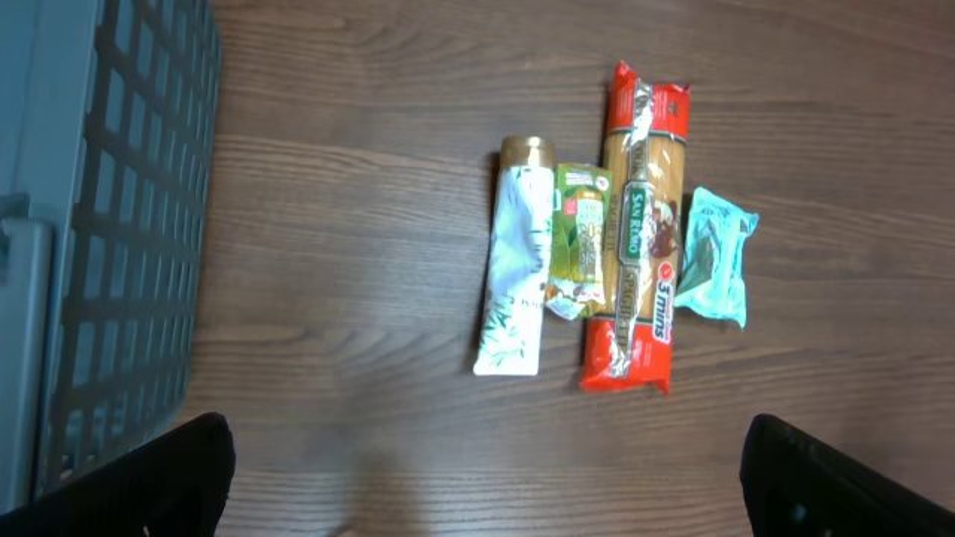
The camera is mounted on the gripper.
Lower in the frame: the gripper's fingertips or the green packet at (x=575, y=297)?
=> The gripper's fingertips are lower in the frame.
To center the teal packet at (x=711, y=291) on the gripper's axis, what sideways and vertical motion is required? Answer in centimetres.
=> To center the teal packet at (x=711, y=291) on the tool axis, the gripper moves 22.3 cm right and 15.2 cm down.
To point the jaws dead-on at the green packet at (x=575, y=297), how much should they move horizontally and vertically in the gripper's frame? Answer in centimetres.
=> The gripper should go 8.4 cm right and 13.8 cm down.
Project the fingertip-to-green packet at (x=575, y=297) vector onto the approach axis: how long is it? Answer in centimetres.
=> Something like 30.3 cm.
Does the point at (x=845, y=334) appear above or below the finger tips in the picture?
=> In the picture, the point at (x=845, y=334) is above the finger tips.
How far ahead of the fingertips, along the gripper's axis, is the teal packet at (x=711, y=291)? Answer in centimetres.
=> About 33.9 cm.
